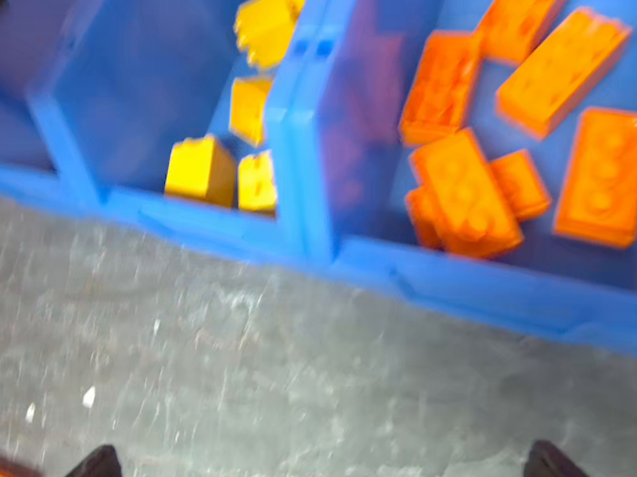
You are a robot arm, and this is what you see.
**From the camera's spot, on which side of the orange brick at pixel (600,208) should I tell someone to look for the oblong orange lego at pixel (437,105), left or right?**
Left.

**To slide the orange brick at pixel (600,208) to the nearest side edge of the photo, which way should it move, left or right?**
Right.

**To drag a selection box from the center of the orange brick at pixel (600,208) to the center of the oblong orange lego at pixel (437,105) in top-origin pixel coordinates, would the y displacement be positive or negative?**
Negative.

